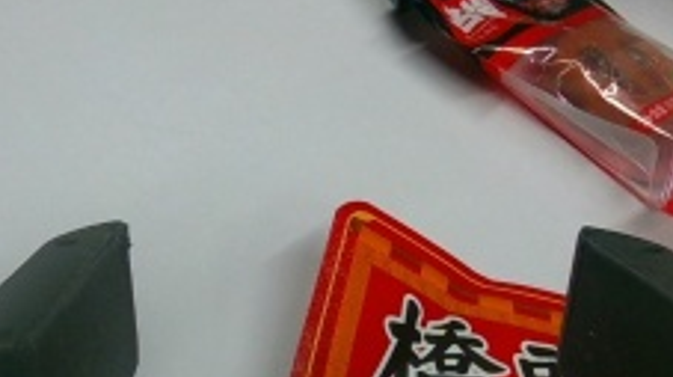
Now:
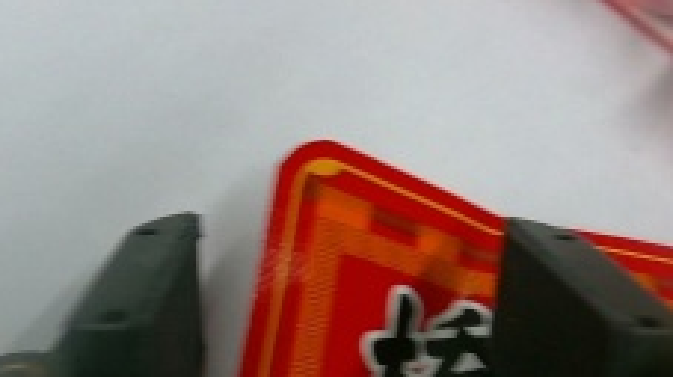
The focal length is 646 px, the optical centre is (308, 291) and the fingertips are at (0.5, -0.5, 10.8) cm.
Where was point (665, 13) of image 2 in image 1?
[639, 179]
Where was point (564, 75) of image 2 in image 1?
[570, 206]
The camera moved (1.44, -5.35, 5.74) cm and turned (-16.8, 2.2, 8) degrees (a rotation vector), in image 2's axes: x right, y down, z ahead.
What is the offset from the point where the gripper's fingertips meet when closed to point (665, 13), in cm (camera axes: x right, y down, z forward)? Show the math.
Same point in image 1: (639, 179)
Lens distortion: small
Corrected for the turn = (639, 179) rotated by (16.8, -2.2, -8) degrees = (609, -78)
Parallax in y = -78 - 13 = -91 px
Pixels from centre = -78 - 291 = -369 px
Depth = (focal length * move down - pixels from centre * move ahead) / parallax = (646 * (-5.35) - (-369) * 5.74) / (-91) = (-3456.1 - (-2118.06)) / (-91) = -1338.04 / (-91) = 14.7 cm
Right of the camera = (x - centre x) * depth / focal length = (665 - 308) * 14.7 / 646 = 8.1 cm
Down from the camera = (y - centre y) * depth / focal length = (13 - 291) * 14.7 / 646 = -6.3 cm
Offset = (right, down, depth) - fingertips = (8.1, -6.3, 14.7) - (0.5, -0.5, 10.8) = (7.6, -5.8, 3.9) cm
Between the fingers? no
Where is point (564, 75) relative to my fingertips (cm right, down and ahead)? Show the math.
Same point in image 1: (570, 206)
Lens distortion: small
Corrected for the turn = (570, 206) rotated by (16.8, -2.2, -8) degrees = (536, -36)
Parallax in y = -36 - 75 = -111 px
Pixels from centre = -36 - 291 = -327 px
Depth = (focal length * move down - pixels from centre * move ahead) / parallax = (646 * (-5.35) - (-327) * 5.74) / (-111) = (-3456.1 - (-1876.98)) / (-111) = -1579.12 / (-111) = 14.2 cm
Right of the camera = (x - centre x) * depth / focal length = (564 - 308) * 14.2 / 646 = 5.6 cm
Down from the camera = (y - centre y) * depth / focal length = (75 - 291) * 14.2 / 646 = -4.7 cm
Offset = (right, down, depth) - fingertips = (5.6, -4.7, 14.2) - (0.5, -0.5, 10.8) = (5.1, -4.2, 3.4) cm
Between the fingers? no
